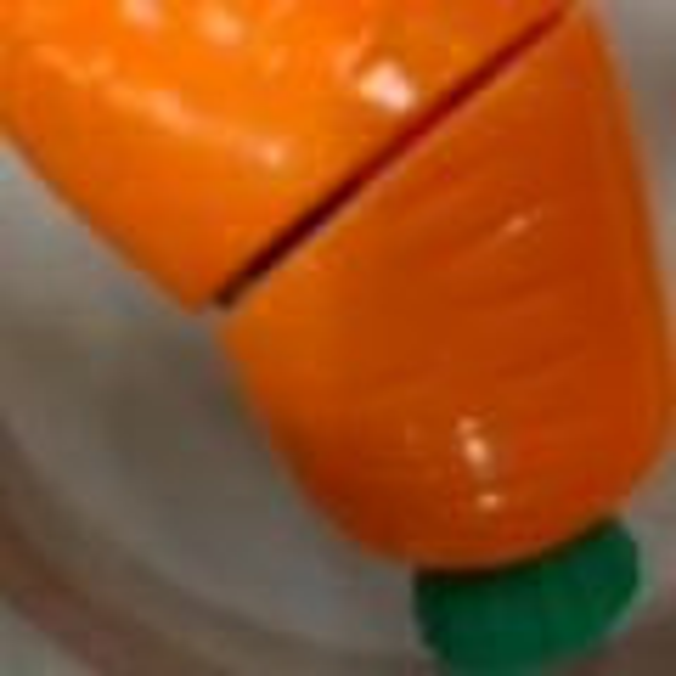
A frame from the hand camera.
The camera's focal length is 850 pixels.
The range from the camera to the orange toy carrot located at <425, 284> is 5cm.
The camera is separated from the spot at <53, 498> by 9cm.
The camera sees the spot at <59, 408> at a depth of 9cm.
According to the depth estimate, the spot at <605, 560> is 7cm from the camera.
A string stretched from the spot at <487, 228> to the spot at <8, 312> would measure 6cm.
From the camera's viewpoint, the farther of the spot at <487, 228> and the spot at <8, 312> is the spot at <8, 312>.
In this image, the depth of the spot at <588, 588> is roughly 7cm.
